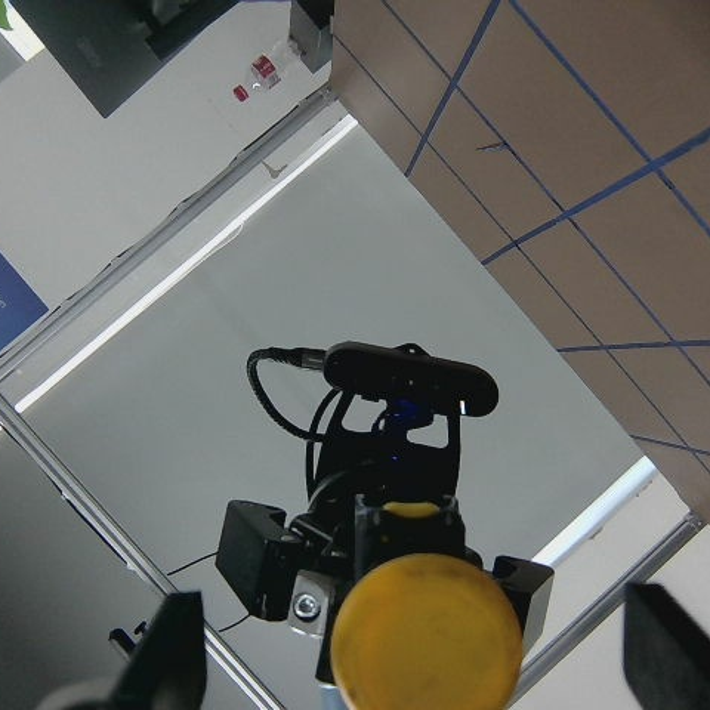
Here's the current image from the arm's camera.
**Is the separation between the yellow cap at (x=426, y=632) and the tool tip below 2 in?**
Yes.

